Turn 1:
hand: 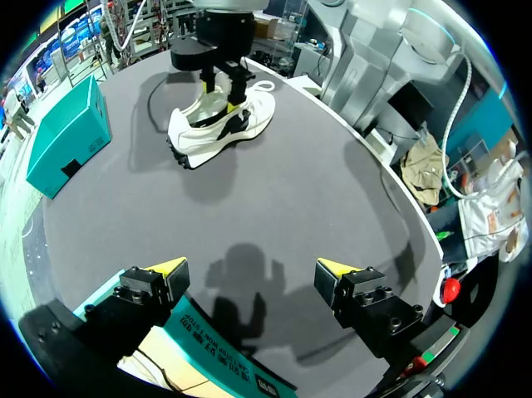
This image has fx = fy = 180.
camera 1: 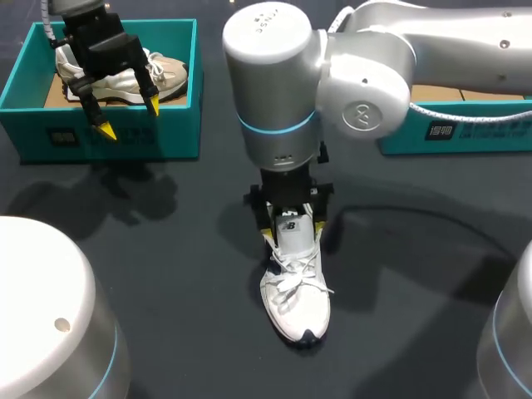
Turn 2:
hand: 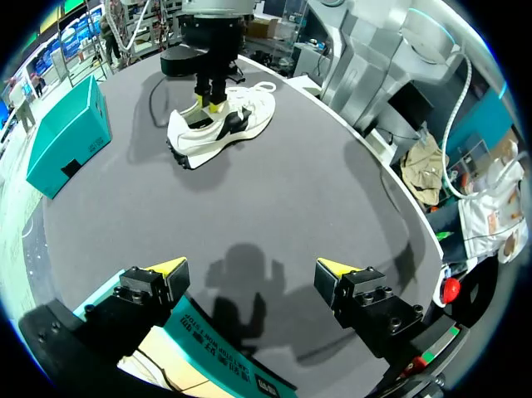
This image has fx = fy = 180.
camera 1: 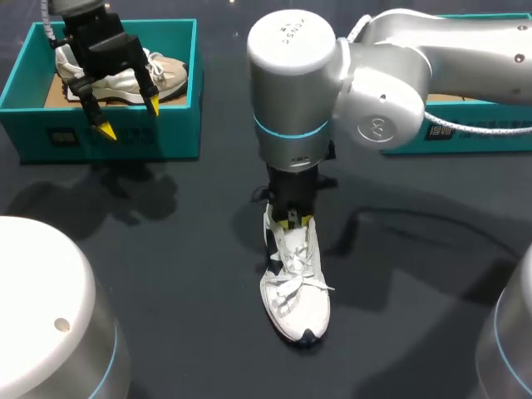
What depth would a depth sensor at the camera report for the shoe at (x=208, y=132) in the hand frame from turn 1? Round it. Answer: 30cm
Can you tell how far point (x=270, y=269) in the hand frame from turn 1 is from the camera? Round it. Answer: 30cm
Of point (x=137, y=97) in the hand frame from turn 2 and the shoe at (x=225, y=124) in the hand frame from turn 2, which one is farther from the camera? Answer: point (x=137, y=97) in the hand frame from turn 2
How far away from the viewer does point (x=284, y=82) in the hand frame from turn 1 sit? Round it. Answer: 55cm
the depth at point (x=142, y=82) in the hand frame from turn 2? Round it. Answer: 46cm
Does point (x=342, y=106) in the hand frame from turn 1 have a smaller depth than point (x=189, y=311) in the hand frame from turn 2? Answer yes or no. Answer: no
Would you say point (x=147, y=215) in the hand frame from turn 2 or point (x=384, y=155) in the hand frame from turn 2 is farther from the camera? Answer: point (x=384, y=155) in the hand frame from turn 2
